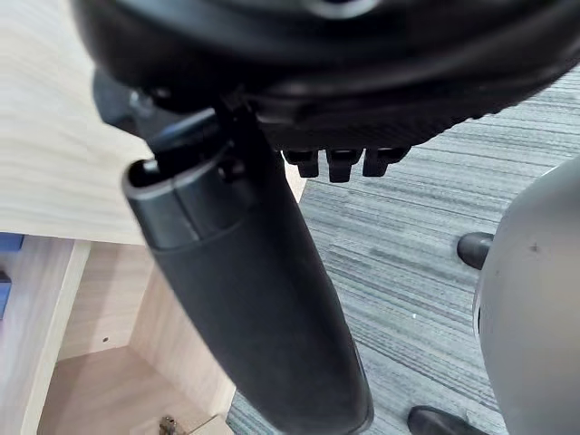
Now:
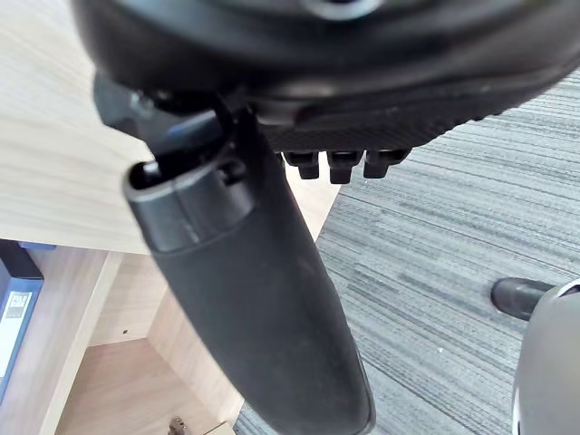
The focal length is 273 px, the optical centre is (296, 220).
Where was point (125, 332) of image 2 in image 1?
[105, 340]
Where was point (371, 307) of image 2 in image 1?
[347, 285]
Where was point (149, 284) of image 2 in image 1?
[125, 289]
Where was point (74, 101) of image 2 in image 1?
[23, 89]
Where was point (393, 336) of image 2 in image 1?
[370, 309]
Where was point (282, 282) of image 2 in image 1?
on the gripper
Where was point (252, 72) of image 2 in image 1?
on the gripper
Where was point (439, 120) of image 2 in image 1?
on the gripper
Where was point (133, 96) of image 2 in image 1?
on the gripper
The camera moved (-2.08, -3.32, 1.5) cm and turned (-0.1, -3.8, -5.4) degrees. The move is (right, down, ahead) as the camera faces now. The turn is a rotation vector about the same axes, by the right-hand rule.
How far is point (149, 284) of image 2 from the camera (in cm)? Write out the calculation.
Same point in image 1: (125, 289)
Lens distortion: small
Corrected for the turn = (125, 289) rotated by (0.1, 3.8, 5.4) degrees = (144, 271)
Disparity in y = 271 - 284 = -13 px
Pixels from centre = 271 - 220 = 51 px
Depth = (focal length × move down - pixels from centre × move ahead) / disparity = (273 × (-3.32) - 51 × 1.5) / (-13) = (-906.36 - 76.5) / (-13) = -982.86 / (-13) = 75.6 cm
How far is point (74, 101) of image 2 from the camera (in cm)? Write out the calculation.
Same point in image 1: (23, 89)
Lens distortion: too large to triangulate
Estimated depth ≈ 21.8 cm
